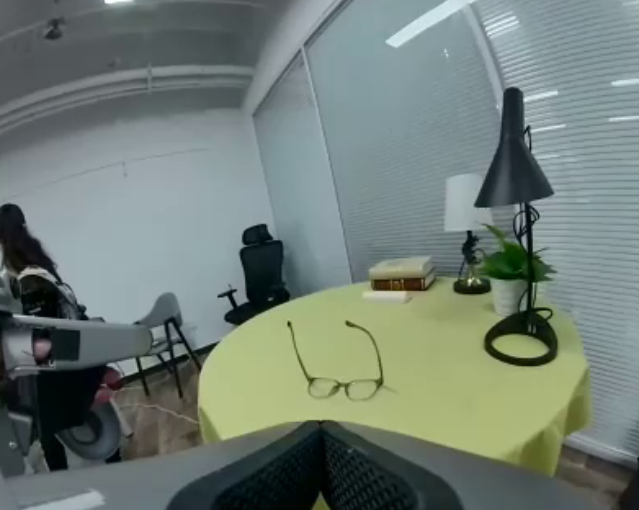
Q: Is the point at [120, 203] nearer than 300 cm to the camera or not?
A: Yes
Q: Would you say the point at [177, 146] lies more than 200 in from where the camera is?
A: No
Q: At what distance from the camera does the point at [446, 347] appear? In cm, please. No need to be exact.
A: About 45 cm
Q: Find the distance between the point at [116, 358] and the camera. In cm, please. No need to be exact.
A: About 13 cm
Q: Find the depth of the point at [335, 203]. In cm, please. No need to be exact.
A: About 172 cm
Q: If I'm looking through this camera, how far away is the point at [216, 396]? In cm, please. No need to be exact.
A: About 43 cm
